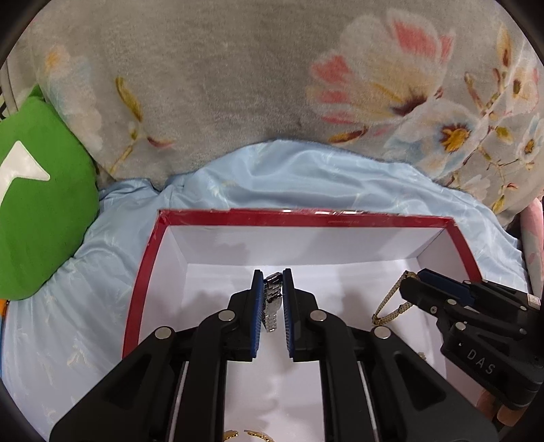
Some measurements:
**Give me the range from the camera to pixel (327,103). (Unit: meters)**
about 0.217 meters

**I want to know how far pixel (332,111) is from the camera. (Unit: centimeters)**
about 22.5 centimeters

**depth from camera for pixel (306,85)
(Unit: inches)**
about 7.8 inches

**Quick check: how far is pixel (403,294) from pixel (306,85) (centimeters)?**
about 22.8 centimeters

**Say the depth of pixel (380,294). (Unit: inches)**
about 8.7 inches

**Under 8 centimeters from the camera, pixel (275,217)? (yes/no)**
no

